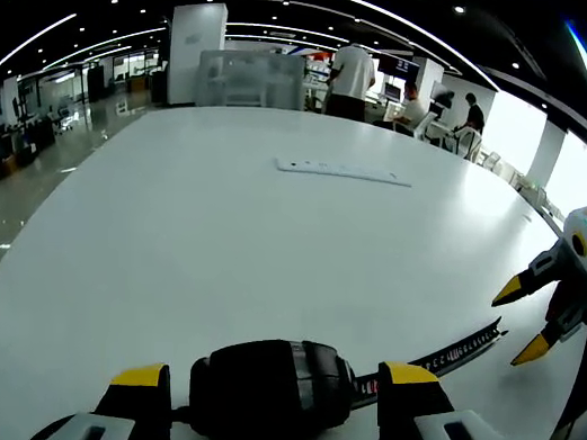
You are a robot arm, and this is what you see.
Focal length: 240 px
Query: Quick one: depth of pixel (473, 119), in millimeters? Tell me briefly.
Result: Depth: 2797 millimeters.
Query: Quick one: depth of pixel (168, 267), in millimeters? Tell me briefly.
Result: Depth: 207 millimeters.
Query: Quick one: depth of pixel (264, 97), in millimeters? Tell me briefly.
Result: Depth: 931 millimeters.
Query: Quick one: depth of pixel (127, 280), in millimeters? Tell me briefly.
Result: Depth: 184 millimeters.
Query: Quick one: depth of pixel (92, 314), in millimeters? Tell me briefly.
Result: Depth: 145 millimeters.
Query: Quick one: depth of pixel (227, 54), in millimeters? Tell me briefly.
Result: Depth: 824 millimeters.
Query: How far is pixel (336, 179) from me, looking through this camera, in millimeters? Tell me briefly.
Result: Looks like 419 millimeters.
